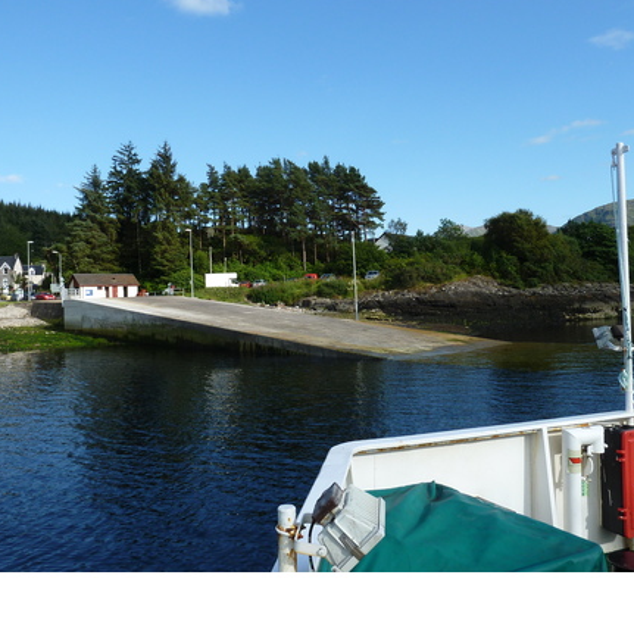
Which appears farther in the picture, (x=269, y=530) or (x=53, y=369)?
(x=53, y=369)

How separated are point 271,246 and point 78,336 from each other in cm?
3066

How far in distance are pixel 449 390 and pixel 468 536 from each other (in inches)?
626

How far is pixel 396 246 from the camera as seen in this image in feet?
218

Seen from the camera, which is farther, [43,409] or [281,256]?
[281,256]

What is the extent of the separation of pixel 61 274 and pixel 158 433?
173ft

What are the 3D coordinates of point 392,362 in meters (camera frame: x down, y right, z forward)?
(1.77, 2.95, 24.06)

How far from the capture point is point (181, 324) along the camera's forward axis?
104 ft

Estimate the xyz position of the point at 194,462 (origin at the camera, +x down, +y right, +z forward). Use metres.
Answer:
(2.97, -2.50, 12.75)

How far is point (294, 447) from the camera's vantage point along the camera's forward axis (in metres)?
13.6

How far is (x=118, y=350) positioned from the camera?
31021 mm

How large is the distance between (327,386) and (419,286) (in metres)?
35.4

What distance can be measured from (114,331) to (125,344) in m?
3.92

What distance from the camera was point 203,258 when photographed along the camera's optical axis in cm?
5728

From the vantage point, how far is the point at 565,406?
54.8 ft

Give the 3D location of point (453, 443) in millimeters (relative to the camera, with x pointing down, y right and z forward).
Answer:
(1021, 1110, 5005)

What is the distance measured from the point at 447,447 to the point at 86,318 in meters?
38.1

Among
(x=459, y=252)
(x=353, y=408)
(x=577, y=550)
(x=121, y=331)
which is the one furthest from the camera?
(x=459, y=252)

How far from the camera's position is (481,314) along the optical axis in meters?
45.1

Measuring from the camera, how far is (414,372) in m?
22.1

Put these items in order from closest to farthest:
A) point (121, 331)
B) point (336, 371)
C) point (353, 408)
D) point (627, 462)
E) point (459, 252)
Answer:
point (627, 462), point (353, 408), point (336, 371), point (121, 331), point (459, 252)

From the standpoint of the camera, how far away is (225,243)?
62.9 meters

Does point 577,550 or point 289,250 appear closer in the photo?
point 577,550
